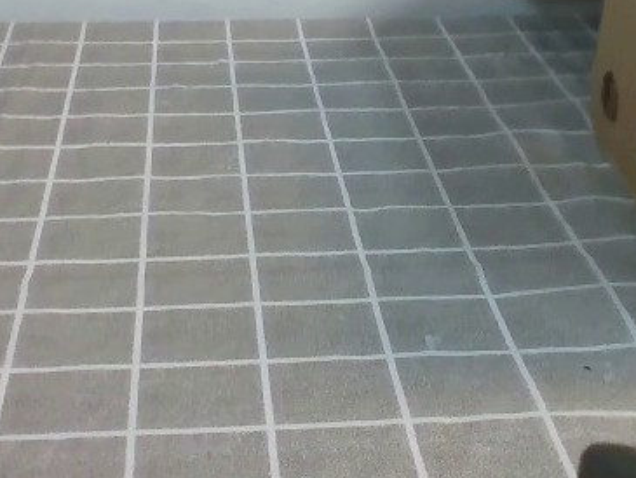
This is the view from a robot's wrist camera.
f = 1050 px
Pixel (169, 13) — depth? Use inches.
28.8 in
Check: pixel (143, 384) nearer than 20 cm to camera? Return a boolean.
false
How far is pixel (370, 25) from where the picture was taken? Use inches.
29.1 in
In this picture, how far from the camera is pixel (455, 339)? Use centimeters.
41.6 cm
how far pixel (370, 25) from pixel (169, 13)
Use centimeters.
13.7 cm
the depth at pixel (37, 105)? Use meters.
0.608 m
